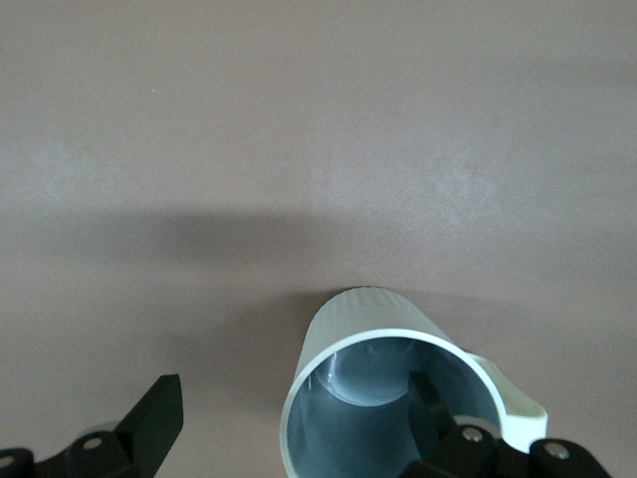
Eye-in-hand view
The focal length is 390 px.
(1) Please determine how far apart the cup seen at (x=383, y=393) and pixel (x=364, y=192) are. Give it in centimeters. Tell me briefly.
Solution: roughly 12.0cm
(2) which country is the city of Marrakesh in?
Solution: Marrakesh is in Morocco.
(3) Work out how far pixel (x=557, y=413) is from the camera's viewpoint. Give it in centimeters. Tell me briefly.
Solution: Close to 23.0cm.
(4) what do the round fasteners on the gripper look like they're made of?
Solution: They look like metal.
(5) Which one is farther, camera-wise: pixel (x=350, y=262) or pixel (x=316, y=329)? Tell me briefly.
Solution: I'd go with pixel (x=350, y=262).
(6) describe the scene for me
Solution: A mug with a white rim and handle and a bluish inside lies on its side on a plain greyish-beige surface. Two black gripper fingers come in from the bottom edge, and the right one overlaps the mug's opening. The rest of the surface is empty apart from soft shadows and glare.
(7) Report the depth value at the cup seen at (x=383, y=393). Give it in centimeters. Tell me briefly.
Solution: Its depth is about 23.0cm.
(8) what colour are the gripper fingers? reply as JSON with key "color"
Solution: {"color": "black"}
